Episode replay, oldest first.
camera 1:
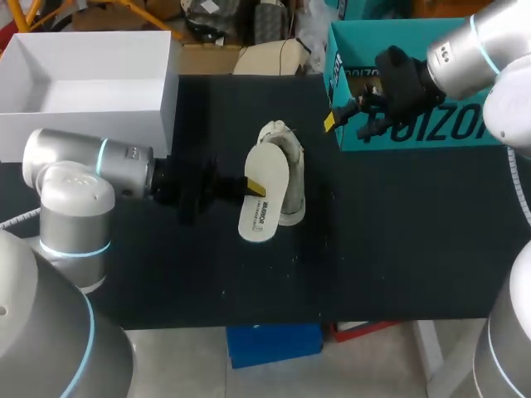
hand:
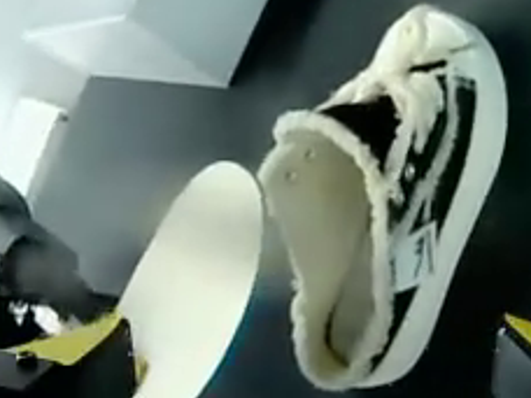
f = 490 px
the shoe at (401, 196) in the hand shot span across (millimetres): 131
